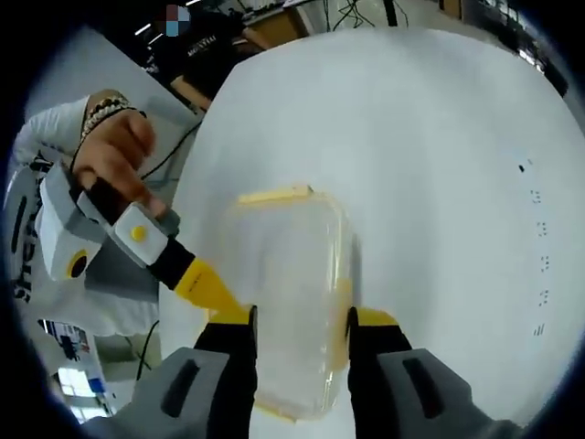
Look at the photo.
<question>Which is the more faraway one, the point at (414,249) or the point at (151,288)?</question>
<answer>the point at (151,288)</answer>
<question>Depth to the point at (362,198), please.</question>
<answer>0.196 m</answer>
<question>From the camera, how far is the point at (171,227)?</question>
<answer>0.105 m</answer>
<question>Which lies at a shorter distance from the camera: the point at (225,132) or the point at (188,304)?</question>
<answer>the point at (188,304)</answer>
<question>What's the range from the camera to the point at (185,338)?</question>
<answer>0.232 m</answer>
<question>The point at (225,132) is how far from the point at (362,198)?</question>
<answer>0.289 m</answer>
